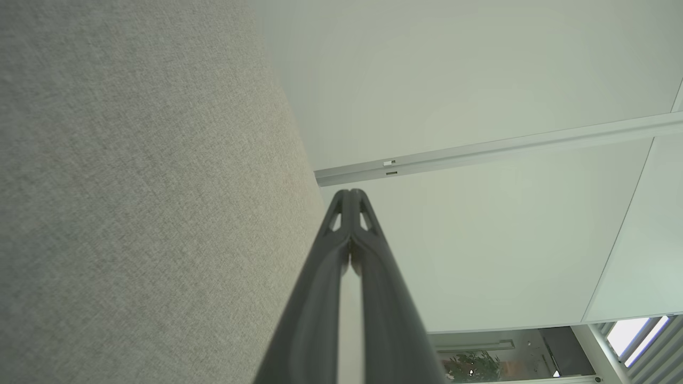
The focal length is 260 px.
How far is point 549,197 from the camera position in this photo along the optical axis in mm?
739

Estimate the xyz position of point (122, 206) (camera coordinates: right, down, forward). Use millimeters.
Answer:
(-112, 11, 130)

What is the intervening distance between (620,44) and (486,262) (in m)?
0.705

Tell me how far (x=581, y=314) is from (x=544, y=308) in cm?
16.1

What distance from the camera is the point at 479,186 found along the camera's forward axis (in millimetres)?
750

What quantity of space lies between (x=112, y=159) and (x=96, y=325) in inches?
3.10

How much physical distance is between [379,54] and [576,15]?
1.279ft

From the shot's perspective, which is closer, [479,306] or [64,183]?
[64,183]

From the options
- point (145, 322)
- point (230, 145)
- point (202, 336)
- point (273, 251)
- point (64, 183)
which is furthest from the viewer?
point (273, 251)

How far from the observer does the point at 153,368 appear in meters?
0.133

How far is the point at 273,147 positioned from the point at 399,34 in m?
0.433

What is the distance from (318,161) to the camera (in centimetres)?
78.5

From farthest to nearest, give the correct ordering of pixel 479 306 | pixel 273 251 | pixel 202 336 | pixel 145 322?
pixel 479 306 → pixel 273 251 → pixel 202 336 → pixel 145 322

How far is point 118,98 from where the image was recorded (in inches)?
5.36

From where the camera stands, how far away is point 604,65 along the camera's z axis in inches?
20.66

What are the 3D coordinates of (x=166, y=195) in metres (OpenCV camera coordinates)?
(-0.105, 0.007, 0.155)

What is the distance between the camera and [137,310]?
0.131m

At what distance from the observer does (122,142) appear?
135 millimetres

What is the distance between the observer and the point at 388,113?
66.6 cm

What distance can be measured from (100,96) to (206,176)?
0.078 m

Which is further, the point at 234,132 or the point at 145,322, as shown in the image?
the point at 234,132

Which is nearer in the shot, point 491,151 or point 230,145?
point 230,145

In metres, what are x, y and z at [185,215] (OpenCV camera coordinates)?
(-0.100, 0.020, 0.167)
